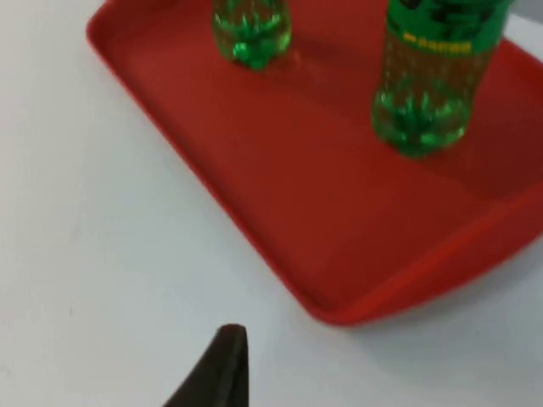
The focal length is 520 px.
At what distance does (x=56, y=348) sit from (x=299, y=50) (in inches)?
11.16

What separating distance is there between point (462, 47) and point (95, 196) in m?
0.255

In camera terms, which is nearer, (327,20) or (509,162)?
(509,162)

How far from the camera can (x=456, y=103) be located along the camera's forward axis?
0.316m

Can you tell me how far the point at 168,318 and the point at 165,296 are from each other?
0.015 metres

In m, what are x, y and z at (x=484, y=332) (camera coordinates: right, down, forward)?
(0.123, 0.066, 0.299)

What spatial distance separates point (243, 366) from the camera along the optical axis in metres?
0.097

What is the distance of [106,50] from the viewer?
43.7cm

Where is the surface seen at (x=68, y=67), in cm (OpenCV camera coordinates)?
(-17.0, -12.7, 43.8)

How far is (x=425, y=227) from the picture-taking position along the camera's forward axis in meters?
0.329

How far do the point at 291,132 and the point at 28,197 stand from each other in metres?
0.195

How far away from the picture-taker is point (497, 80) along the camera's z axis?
38.1cm

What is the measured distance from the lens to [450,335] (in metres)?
0.300

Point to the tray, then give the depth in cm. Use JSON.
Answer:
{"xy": [281, 203], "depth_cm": 34.8}

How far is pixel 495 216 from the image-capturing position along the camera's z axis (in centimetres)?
31.6

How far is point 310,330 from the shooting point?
1.010 feet

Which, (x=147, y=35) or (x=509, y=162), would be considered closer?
(x=509, y=162)

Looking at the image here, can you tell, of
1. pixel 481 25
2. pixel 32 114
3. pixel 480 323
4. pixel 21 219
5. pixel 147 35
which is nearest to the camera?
pixel 481 25
